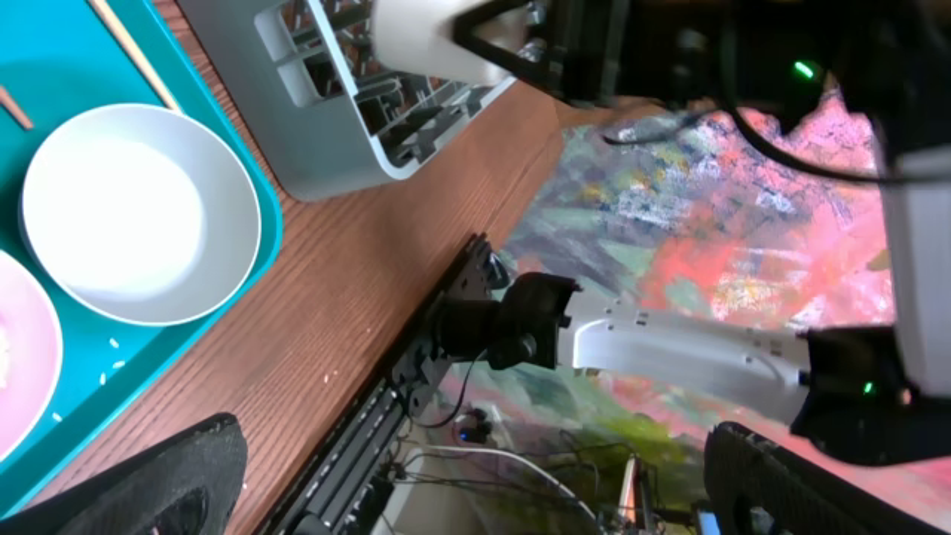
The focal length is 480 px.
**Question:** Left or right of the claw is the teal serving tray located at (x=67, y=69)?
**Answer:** left

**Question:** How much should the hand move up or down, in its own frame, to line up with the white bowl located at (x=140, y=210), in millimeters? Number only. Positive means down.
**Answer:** 24

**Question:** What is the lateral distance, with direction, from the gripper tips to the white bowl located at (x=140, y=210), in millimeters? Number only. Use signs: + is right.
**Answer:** -205

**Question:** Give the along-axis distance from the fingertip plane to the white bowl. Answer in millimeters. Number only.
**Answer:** 206

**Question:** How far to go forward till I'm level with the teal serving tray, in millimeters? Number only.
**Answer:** 215

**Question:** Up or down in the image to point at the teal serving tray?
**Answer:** up

